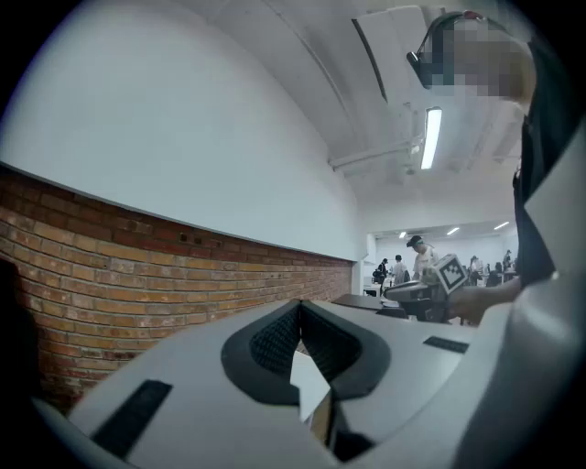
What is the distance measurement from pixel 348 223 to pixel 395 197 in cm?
174.0

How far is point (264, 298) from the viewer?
3.153ft

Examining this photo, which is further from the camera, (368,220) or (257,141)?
(368,220)

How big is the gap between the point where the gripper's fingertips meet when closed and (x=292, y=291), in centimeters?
122.9

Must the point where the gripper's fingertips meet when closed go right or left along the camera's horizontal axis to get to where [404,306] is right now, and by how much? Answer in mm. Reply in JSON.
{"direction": "right", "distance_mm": 270}

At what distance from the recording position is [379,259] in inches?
203.65

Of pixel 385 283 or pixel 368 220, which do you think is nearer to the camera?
pixel 368 220

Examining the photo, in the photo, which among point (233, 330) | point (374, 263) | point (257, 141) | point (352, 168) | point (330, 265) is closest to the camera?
point (233, 330)

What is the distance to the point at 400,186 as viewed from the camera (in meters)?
2.95

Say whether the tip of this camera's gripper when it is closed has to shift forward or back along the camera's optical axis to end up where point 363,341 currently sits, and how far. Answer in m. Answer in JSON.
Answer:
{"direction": "back", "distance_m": 0.059}

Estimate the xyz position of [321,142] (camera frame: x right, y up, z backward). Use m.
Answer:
(0.382, 1.361, -1.810)

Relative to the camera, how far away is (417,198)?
8.870 feet

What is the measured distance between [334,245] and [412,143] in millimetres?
1715

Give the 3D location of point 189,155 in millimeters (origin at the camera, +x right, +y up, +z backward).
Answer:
(-474, 351, -473)

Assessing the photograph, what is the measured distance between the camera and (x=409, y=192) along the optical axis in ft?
9.23

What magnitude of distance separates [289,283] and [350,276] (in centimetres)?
226.5

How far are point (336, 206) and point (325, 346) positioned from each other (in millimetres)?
2088

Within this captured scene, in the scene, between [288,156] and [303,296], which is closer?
[288,156]

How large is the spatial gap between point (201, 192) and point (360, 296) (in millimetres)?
2807

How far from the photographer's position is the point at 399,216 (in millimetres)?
2866

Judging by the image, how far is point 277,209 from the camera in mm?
948

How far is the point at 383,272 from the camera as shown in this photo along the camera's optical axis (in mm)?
4102

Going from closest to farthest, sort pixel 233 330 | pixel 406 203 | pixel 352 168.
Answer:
pixel 233 330 < pixel 352 168 < pixel 406 203

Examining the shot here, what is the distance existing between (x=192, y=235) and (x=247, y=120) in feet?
2.64

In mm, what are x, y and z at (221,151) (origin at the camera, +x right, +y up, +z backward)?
(-389, 430, -605)

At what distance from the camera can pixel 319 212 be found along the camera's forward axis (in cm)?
148.6

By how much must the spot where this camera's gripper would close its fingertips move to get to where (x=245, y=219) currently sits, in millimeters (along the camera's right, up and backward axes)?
(-282, 135, -619)
